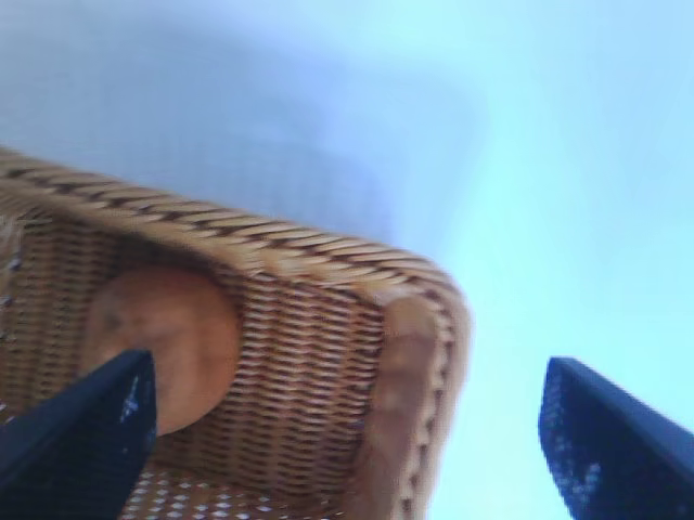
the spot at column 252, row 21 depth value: 11.7 inches
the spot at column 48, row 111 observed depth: 11.9 inches
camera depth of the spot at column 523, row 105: 11.5 inches
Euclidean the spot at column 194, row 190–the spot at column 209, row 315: 2.8 inches
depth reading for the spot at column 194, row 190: 11.9 inches
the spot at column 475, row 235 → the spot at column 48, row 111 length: 9.6 inches
